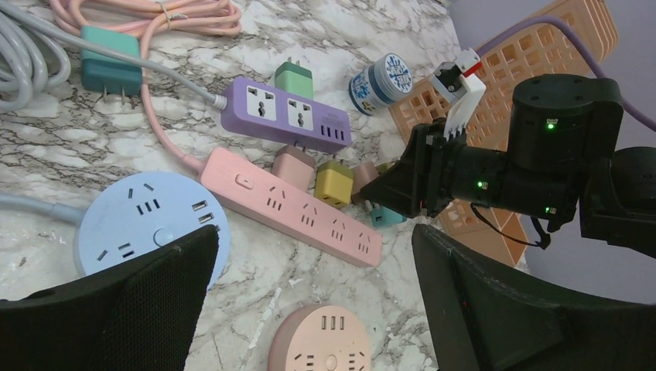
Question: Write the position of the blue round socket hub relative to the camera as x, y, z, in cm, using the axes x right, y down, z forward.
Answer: (-13.7, 1.2, 26.0)

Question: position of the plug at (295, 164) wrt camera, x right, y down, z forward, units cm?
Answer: (-3.9, -2.8, 36.2)

